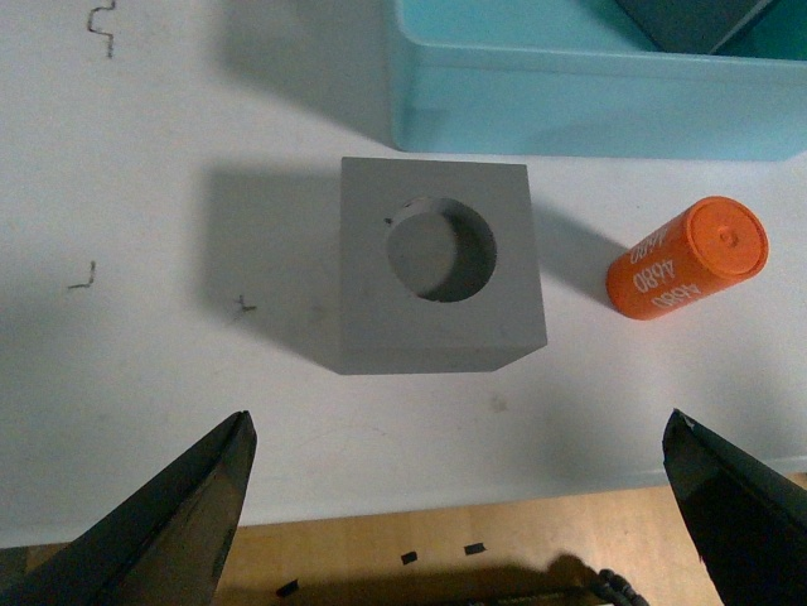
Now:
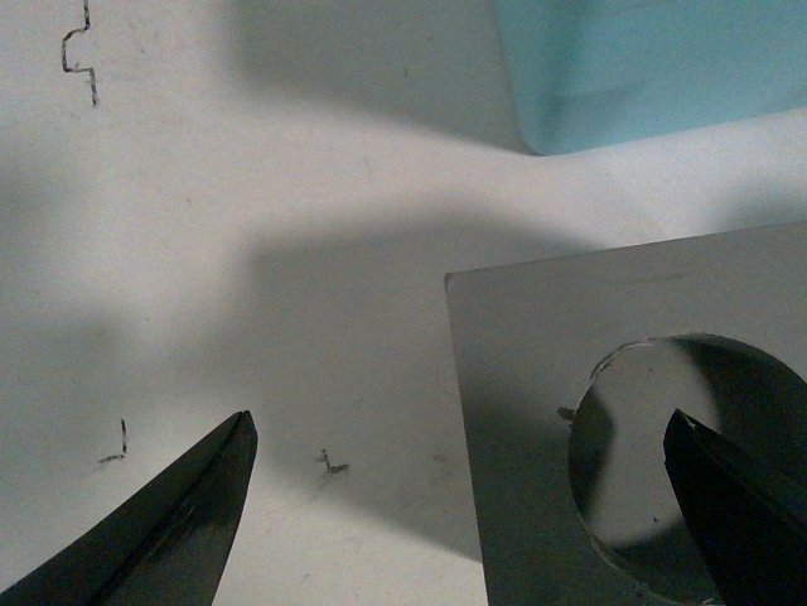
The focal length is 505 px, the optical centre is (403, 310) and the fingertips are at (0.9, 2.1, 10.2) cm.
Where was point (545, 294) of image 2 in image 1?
[386, 172]
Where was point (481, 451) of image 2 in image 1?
[347, 228]
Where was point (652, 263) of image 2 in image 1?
[435, 168]
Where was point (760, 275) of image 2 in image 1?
[481, 179]
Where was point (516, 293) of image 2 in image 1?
[373, 169]
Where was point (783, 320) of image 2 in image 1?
[484, 199]
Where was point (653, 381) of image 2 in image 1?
[432, 232]
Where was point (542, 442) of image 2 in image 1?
[375, 231]
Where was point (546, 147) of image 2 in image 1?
[404, 143]
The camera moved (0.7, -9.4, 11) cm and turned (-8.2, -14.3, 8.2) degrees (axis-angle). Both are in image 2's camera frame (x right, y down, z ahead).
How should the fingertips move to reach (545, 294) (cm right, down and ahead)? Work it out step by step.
Same point in image 1: (386, 172)
Lens distortion: small
Corrected for the turn = (386, 172) rotated by (8.2, 14.3, -8.2) degrees = (489, 82)
Disparity in y = 82 − 294 = -212 px
Pixels from centre = 82 − 310 = -228 px
Depth = (focal length × move down − pixels from centre × move ahead) ÷ disparity = (505 × (-9.4) − (-228) × 11) ÷ (-212) = (-4747 − (-2508)) ÷ (-212) = -2239 ÷ (-212) = 10.6 cm
Right of the camera = (x − centre x) × depth ÷ focal length = (545 − 403) × 10.6 ÷ 505 = 3.0 cm
Down from the camera = (y − centre y) × depth ÷ focal length = (294 − 310) × 10.6 ÷ 505 = -0.3 cm
Offset = (right, down, depth) − fingertips = (3.0, -0.3, 10.6) − (0.9, 2.1, 10.2) = (2.1, -2.4, 0.4) cm
Between the fingers? no
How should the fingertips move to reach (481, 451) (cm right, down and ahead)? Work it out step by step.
Same point in image 1: (347, 228)
Lens distortion: small
Corrected for the turn = (347, 228) rotated by (8.2, 14.3, -8.2) degrees = (457, 151)
Disparity in y = 151 − 451 = -300 px
Pixels from centre = 151 − 310 = -159 px
Depth = (focal length × move down − pixels from centre × move ahead) ÷ disparity = (505 × (-9.4) − (-159) × 11) ÷ (-300) = (-4747 − (-1749)) ÷ (-300) = -2998 ÷ (-300) = 10.0 cm
Right of the camera = (x − centre x) × depth ÷ focal length = (481 − 403) × 10.0 ÷ 505 = 1.5 cm
Down from the camera = (y − centre y) × depth ÷ focal length = (451 − 310) × 10.0 ÷ 505 = 2.8 cm
Offset = (right, down, depth) − fingertips = (1.5, 2.8, 10.0) − (0.9, 2.1, 10.2) = (0.6, 0.7, -0.2) cm
Between the fingers? yes
